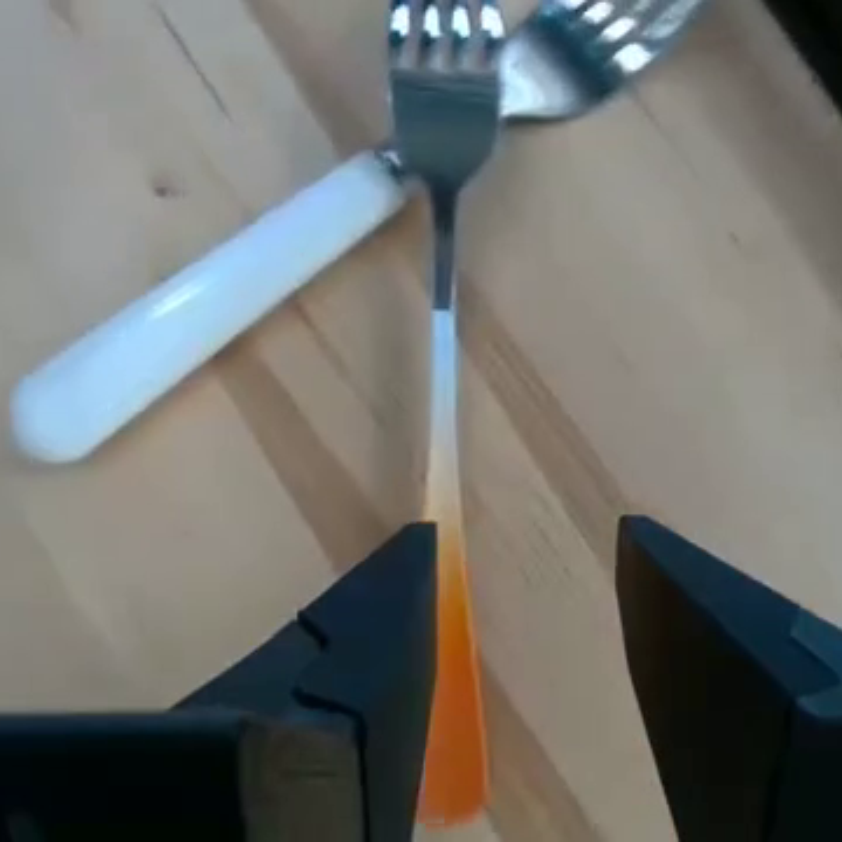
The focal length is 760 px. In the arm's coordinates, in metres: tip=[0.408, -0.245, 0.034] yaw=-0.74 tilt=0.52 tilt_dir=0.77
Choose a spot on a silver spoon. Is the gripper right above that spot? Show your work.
Silver spoon: pixel (588, 43)
Going straight down, the gripper lands at: (506, 547)
Gap right in the picture ≈ 0.017 m
Gap up in the picture ≈ 0.103 m
Picture right, in the arm's axes = (cos(yaw), sin(yaw)) = (cos(-0.74), sin(-0.74)) = (0.738, -0.674)
Picture up, in the arm's axes = (-sin(yaw), cos(yaw)) = (0.674, 0.738)
Move = gap right · picture right + gap up · picture up = 0.017 · (0.738, -0.674) + 0.103 · (0.674, 0.738) = (0.082, 0.065) m
Goal = tip + move = (0.408, -0.245) + (0.082, 0.065) = (0.490, -0.180) m
Length of the move = √(0.082² + 0.065²) = 0.105 m
Lined up (within 0.02 m)? 0.105 ≥ 0.02, so no
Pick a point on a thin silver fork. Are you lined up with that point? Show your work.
Thin silver fork: pixel (426, 59)
Going straight down, the gripper lands at: (506, 547)
Gap right in the picture ≈ -0.016 m
Gap up in the picture ≈ 0.093 m
Picture right, in the arm's axes = (cos(yaw), sin(yaw)) = (cos(-0.74), sin(-0.74)) = (0.738, -0.674)
Picture up, in the arm's axes = (-sin(yaw), cos(yaw)) = (0.674, 0.738)
Move = gap right · picture right + gap up · picture up = -0.016 · (0.738, -0.674) + 0.093 · (0.674, 0.738) = (0.051, 0.079) m
Goal = tip + move = (0.408, -0.245) + (0.051, 0.079) = (0.459, -0.166) m
Length of the move = √(0.051² + 0.079²) = 0.094 m
Lined up (within 0.02 m)? 0.094 ≥ 0.02, so no
